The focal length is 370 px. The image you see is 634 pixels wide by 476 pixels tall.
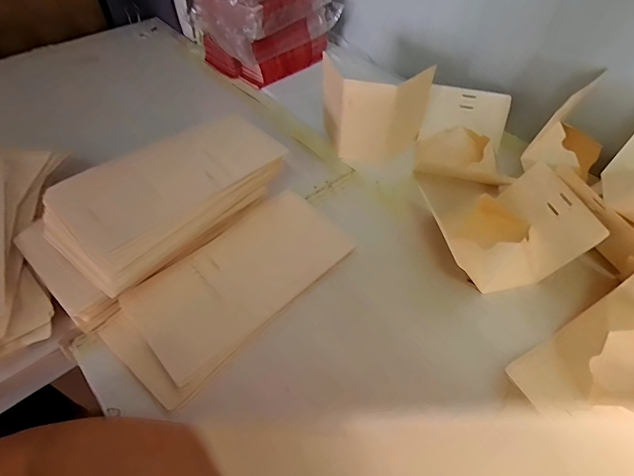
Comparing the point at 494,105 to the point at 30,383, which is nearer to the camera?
the point at 30,383

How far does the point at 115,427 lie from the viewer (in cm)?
29.8

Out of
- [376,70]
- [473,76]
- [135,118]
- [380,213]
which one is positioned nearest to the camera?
[380,213]

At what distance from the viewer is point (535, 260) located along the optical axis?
0.45 meters

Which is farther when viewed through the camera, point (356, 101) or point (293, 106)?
point (293, 106)

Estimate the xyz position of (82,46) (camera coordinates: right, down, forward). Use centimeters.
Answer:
(-50.9, -41.7, 81.3)

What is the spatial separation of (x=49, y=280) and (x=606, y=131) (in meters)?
0.72

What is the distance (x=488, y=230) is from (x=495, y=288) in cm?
7.8

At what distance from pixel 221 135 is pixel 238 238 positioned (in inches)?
5.28

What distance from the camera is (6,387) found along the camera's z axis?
0.38 metres

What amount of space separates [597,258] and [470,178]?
187 mm

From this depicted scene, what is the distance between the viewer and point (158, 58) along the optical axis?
0.89 metres

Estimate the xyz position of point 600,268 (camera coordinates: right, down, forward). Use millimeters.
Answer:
(340, 36, 448)

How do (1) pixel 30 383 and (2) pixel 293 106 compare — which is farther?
(2) pixel 293 106

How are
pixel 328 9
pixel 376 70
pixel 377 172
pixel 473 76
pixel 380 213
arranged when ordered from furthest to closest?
pixel 376 70
pixel 328 9
pixel 473 76
pixel 377 172
pixel 380 213

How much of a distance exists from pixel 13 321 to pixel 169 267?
15.0 cm

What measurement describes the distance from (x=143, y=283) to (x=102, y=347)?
0.253 feet

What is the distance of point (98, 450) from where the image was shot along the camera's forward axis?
0.927 ft

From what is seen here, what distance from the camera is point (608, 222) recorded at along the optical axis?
399mm

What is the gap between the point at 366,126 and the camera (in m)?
0.53

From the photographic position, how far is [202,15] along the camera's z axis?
69.9 centimetres

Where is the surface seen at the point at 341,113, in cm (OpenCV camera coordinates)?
(3.5, -17.8, 53.7)

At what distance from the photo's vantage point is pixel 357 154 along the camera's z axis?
0.56 metres
